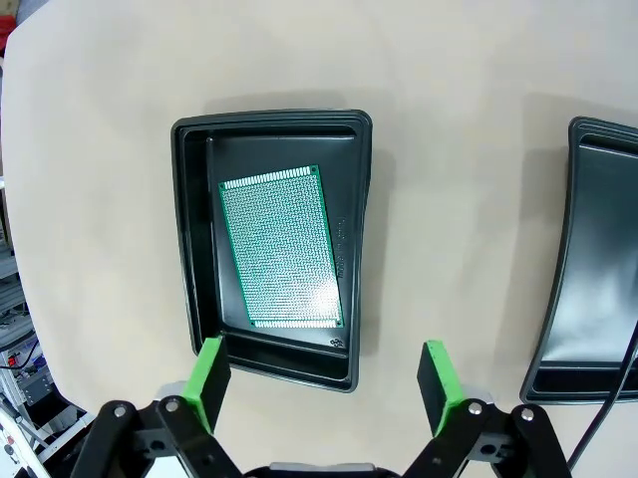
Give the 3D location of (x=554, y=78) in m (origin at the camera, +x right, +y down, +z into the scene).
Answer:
(0.151, -0.109, 0.174)

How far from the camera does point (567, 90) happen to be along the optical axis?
173 millimetres

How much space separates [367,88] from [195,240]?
164 mm

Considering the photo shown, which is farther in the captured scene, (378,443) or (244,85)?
(378,443)

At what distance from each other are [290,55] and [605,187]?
0.23 m

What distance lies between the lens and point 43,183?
1.086 ft

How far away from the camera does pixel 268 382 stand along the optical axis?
30.2cm

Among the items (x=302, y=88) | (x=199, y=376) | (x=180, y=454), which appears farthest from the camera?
(x=302, y=88)

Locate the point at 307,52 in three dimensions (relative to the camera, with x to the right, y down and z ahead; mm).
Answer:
(-8, -133, 216)

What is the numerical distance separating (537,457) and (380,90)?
21.2cm

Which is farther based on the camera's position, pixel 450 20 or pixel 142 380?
pixel 142 380

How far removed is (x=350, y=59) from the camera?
210 mm

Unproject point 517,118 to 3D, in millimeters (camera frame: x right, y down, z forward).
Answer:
(125, -82, 190)

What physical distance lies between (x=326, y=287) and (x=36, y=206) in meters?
0.38

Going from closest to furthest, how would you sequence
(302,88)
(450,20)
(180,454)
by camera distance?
(180,454) → (450,20) → (302,88)

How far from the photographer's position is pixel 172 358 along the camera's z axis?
1.088 feet

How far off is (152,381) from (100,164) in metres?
0.24

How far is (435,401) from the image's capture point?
108 millimetres

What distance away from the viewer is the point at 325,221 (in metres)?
0.24

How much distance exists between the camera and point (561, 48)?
16.6 cm

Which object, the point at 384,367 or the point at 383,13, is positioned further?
the point at 384,367

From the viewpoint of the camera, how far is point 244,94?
0.24 metres

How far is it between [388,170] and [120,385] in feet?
1.33
